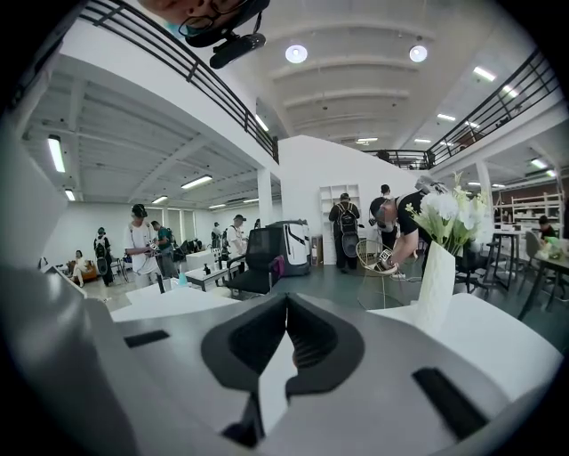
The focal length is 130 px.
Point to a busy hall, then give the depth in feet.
(306, 174), 12.0 feet
